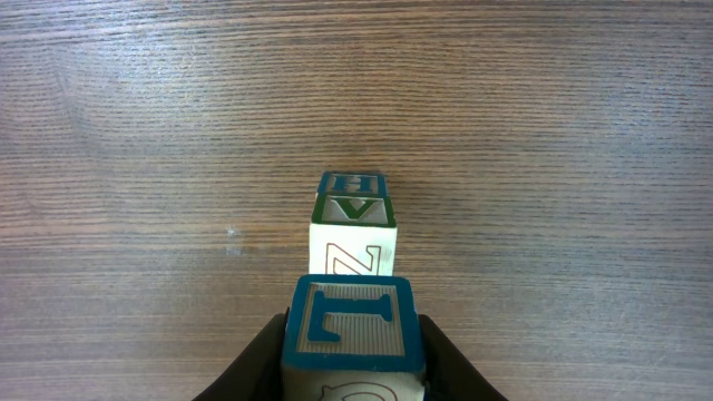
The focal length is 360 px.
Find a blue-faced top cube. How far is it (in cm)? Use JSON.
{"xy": [360, 184], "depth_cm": 15.6}
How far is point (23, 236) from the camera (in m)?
0.191
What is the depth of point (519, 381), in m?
0.231
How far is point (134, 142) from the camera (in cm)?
17.1
